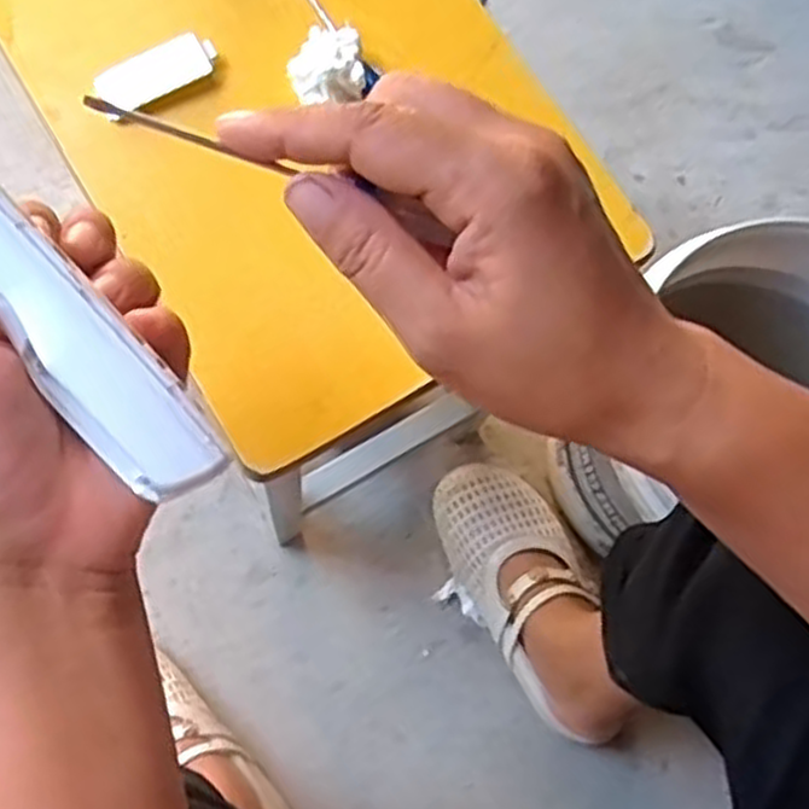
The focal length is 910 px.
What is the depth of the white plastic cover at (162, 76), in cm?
46.3
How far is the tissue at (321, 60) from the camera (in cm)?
45.8
